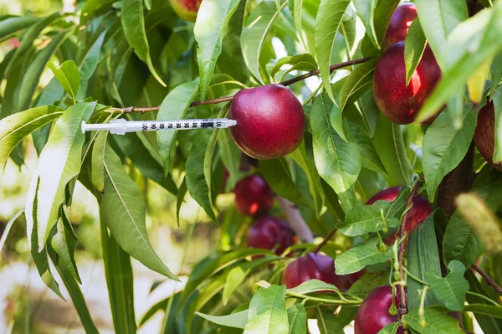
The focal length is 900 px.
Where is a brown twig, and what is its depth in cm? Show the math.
Position in the image: (292, 79)
Opposite edges: (190, 105), (371, 58)
Size in pixels = sqrt((371 - 190)^2 + (105 - 58)^2) = 187 px
Physical size ≈ 14.1 cm
Depth = focal length * physical size / size in pixels = 900 * 14.1 / 187 = 67.9 cm
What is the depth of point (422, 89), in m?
0.65
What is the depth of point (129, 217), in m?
0.72
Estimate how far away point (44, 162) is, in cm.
61.7
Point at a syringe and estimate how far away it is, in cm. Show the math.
Position in the image: (157, 125)
Opposite edges: (82, 128), (236, 123)
Size in pixels = sqrt((236 - 82)^2 + (128 - 123)^2) = 154 px
Physical size ≈ 11.4 cm
Depth = focal length * physical size / size in pixels = 900 * 11.4 / 154 = 66.6 cm
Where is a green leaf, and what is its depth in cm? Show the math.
Position in the image: (58, 167)
Opposite edges: (38, 244), (78, 104)
Size in pixels = sqrt((78 - 38)^2 + (244 - 104)^2) = 146 px
Physical size ≈ 10.0 cm
Depth = focal length * physical size / size in pixels = 900 * 10.0 / 146 = 61.6 cm
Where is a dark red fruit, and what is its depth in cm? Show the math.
Position in the image: (396, 87)
Opposite edges: (391, 120), (427, 45)
Size in pixels = sqrt((427 - 391)^2 + (120 - 45)^2) = 83 px
Physical size ≈ 6.1 cm
Depth = focal length * physical size / size in pixels = 900 * 6.1 / 83 = 66.1 cm
